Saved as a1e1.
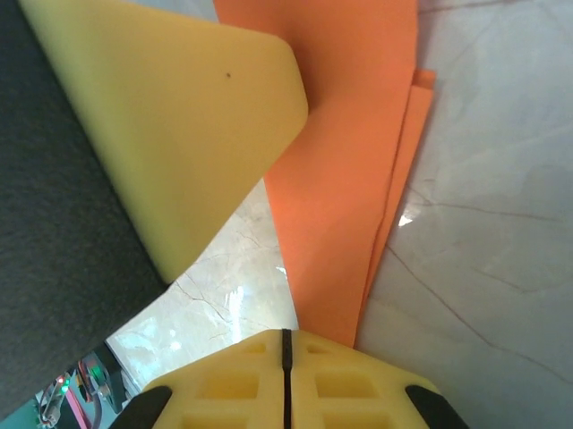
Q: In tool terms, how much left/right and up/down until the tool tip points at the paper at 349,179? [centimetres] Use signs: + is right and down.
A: [1.1, -5.0]
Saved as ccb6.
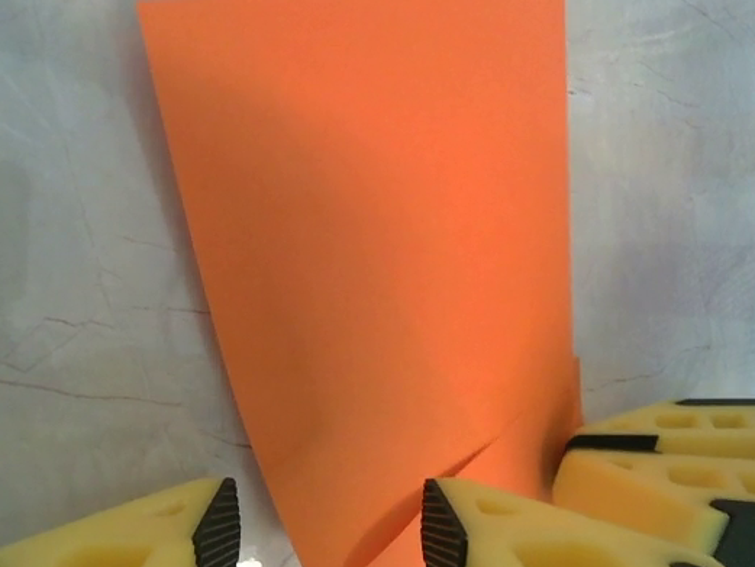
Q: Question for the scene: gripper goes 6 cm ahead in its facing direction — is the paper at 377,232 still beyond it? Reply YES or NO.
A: NO.
